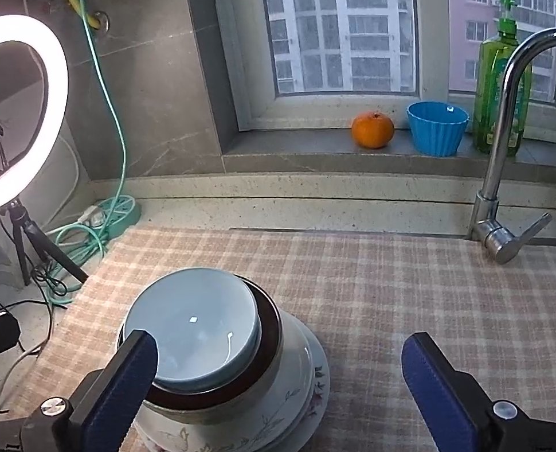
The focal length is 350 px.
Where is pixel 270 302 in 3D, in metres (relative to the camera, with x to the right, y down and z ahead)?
(-0.006, 0.063, 0.286)

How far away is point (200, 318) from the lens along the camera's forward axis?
10.67 inches

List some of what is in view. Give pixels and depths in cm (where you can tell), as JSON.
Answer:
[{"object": "green soap bottle", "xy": [495, 80]}, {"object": "blue fluted cup", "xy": [438, 127], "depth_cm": 52.0}, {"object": "chrome tap", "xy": [494, 166], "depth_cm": 39.3}, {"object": "orange fruit", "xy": [372, 130], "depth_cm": 57.6}, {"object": "white floral bowl", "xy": [219, 431]}]

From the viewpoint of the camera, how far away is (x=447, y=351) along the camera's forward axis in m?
0.336

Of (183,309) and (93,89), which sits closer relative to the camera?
(183,309)

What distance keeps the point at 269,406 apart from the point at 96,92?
2.140 feet

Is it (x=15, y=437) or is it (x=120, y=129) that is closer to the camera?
(x=15, y=437)

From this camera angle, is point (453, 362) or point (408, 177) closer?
point (453, 362)

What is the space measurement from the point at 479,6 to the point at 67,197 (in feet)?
3.089

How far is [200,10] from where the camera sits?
1.701ft

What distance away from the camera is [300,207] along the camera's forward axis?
2.096 ft

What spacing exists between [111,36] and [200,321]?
22.02 inches

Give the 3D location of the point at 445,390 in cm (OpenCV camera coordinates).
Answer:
(4.5, 4.4, 8.1)

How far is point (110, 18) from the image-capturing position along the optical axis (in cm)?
51.1

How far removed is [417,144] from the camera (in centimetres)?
58.4

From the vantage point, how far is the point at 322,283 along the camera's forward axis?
0.440 meters

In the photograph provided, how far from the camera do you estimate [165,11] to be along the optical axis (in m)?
0.495

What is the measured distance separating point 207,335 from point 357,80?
1.927ft
